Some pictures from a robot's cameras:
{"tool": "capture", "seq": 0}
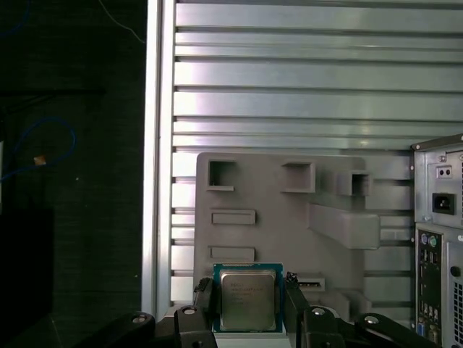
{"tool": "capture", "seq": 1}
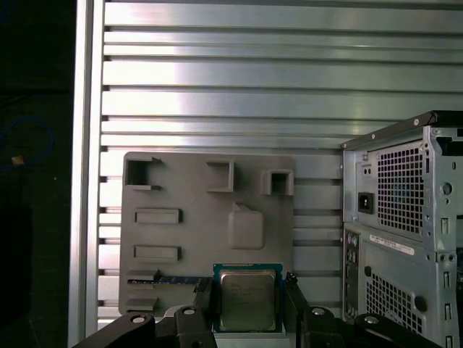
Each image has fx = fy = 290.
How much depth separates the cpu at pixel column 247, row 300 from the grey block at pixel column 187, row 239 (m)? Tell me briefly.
Roughly 0.21 m.

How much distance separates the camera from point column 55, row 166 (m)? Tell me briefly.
About 1.23 m from the camera.

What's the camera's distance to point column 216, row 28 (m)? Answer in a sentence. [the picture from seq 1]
It's about 0.38 m away.

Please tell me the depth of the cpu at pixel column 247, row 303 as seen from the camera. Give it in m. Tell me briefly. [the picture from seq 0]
About 0.15 m.

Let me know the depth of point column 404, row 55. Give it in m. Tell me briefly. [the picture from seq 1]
Roughly 0.38 m.

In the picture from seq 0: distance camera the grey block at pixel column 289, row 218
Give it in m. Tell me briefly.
Close to 0.37 m.

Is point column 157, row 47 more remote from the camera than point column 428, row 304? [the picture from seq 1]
yes

